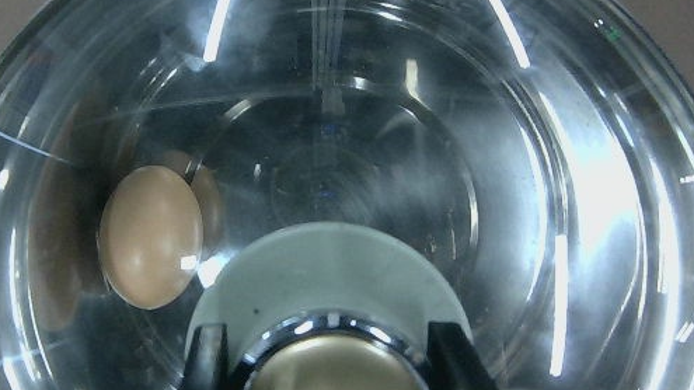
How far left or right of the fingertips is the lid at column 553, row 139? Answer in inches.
3.8 inches to the right.
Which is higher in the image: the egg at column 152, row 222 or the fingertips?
The egg at column 152, row 222.
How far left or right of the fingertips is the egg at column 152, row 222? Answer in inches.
2.5 inches to the left.
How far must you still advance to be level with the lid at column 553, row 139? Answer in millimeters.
Approximately 102 millimeters.
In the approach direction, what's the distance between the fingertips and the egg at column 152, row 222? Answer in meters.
Approximately 0.101 meters.
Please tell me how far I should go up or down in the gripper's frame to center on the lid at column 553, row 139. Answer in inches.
1.6 inches up.
